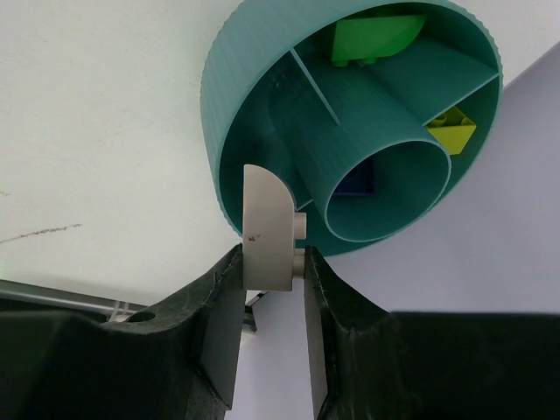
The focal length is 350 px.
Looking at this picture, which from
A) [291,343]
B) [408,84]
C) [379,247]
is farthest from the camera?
[291,343]

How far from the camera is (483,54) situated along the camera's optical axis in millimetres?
155

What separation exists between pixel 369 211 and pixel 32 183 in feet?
0.721

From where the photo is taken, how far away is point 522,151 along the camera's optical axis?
0.301 metres

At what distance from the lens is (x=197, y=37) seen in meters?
0.195

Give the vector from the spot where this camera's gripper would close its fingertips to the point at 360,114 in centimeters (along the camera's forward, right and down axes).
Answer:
(0.1, 3.7, -6.0)

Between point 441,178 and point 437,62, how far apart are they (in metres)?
0.062

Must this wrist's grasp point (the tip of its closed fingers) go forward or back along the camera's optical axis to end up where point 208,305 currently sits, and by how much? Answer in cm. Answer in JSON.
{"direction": "back", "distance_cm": 6.8}

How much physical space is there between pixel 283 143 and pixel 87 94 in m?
0.118

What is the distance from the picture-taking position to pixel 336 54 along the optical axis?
16.6 centimetres

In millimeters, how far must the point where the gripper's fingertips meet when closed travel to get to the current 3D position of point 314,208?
97

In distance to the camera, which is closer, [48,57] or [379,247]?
[48,57]

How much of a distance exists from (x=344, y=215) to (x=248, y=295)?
0.265 meters

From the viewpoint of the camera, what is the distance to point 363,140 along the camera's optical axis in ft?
0.459

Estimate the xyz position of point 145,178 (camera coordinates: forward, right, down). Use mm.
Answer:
(252, -104, -22)

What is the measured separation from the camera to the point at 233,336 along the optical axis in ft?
0.345

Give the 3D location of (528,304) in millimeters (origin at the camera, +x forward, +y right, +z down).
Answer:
(264, 188, 74)

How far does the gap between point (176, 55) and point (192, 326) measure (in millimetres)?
180

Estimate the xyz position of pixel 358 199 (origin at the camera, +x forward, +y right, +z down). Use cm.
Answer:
(19.4, 4.0, -0.5)

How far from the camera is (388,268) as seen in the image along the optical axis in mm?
357

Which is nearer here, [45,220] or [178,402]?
[178,402]

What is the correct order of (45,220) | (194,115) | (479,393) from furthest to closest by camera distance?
(45,220) > (194,115) > (479,393)

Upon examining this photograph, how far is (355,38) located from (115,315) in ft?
1.097

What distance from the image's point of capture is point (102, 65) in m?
0.191

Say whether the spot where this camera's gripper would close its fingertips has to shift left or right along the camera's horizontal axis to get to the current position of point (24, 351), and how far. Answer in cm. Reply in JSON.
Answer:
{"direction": "left", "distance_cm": 1.9}

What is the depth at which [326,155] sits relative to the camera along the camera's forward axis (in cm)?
15.0

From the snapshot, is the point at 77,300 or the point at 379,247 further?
the point at 379,247
